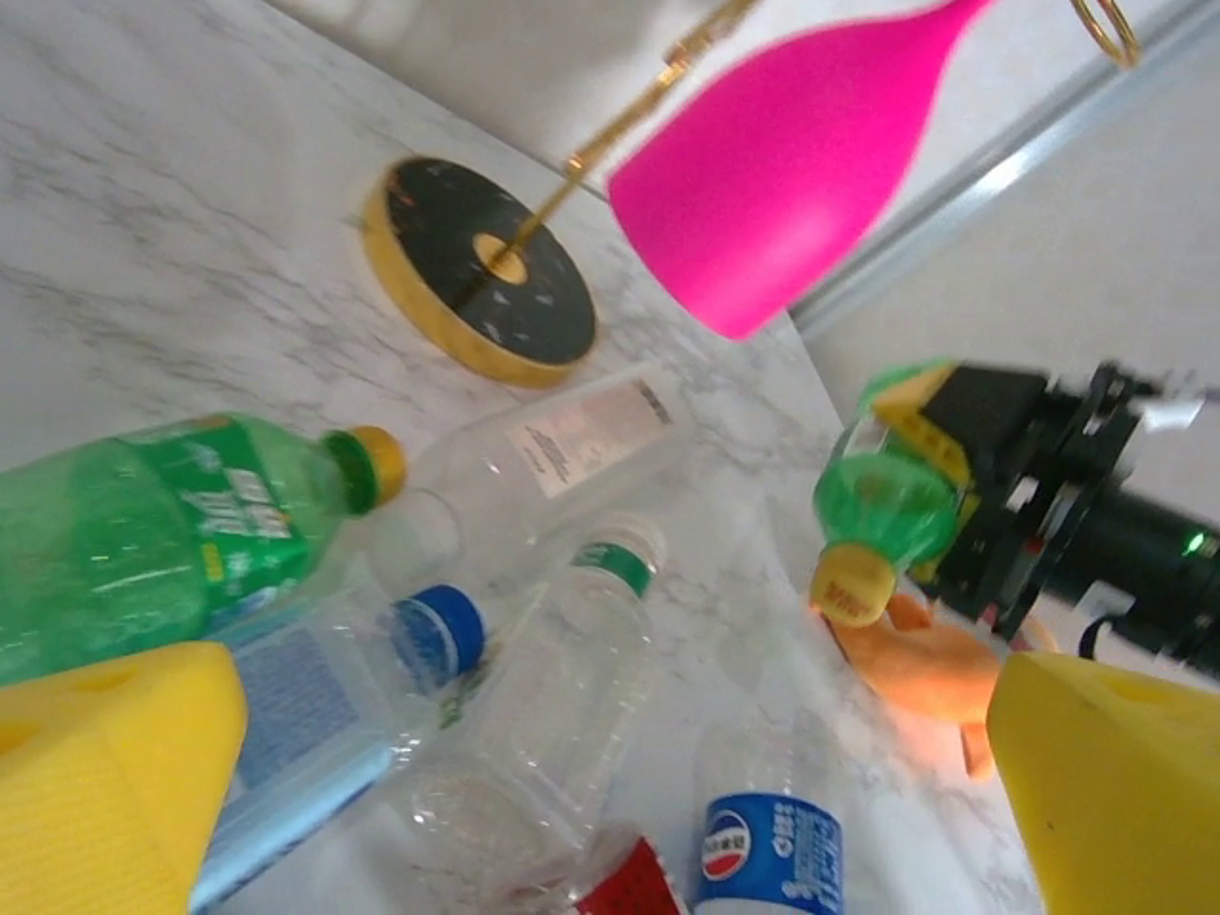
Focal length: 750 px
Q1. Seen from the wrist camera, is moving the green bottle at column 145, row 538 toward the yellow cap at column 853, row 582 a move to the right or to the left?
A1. right

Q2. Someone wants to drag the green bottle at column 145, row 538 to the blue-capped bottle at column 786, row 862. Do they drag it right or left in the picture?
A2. right

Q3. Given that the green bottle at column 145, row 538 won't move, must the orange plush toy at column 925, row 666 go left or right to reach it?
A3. left

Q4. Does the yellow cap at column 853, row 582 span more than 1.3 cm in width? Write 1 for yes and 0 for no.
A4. 1

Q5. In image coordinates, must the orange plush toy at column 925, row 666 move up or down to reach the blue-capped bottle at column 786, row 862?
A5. down

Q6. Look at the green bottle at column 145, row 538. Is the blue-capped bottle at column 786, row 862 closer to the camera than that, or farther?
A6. farther

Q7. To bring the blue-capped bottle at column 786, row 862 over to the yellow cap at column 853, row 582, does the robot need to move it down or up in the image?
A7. up

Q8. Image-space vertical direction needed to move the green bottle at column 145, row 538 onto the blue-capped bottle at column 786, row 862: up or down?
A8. down

